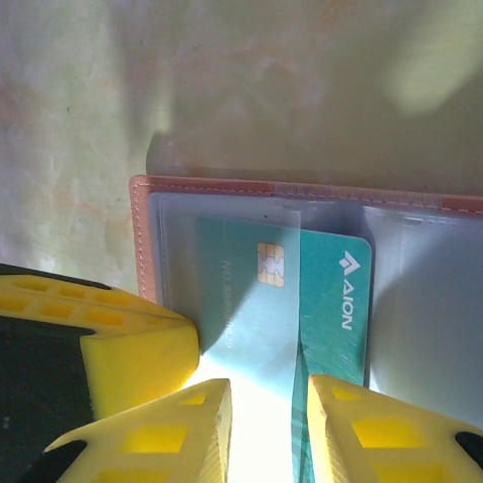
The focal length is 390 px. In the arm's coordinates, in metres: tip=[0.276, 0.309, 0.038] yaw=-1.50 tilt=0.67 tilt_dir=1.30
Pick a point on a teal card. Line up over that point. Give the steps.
Teal card: pixel (335, 292)
Spot straight below the gripper: (302, 367)
Gap right in the picture: about 0.009 m
Gap up in the picture: about 0.022 m
Picture right, in the arm's axes = (cos(yaw), sin(yaw)) = (cos(-1.50), sin(-1.50)) = (0.071, -0.997)
Picture up, in the arm's axes = (-sin(yaw), cos(yaw)) = (0.997, 0.071)
Move = gap right * picture right + gap up * picture up = 0.009 * (0.071, -0.997) + 0.022 * (0.997, 0.071) = (0.023, -0.007) m
New position = tip + move = (0.276, 0.309) + (0.023, -0.007) = (0.299, 0.302) m
Distance to move = sqrt(0.023^2 + (-0.007)^2) = 0.024 m
Lined up already (within 0.02 m)? 0.024 >= 0.02, so no
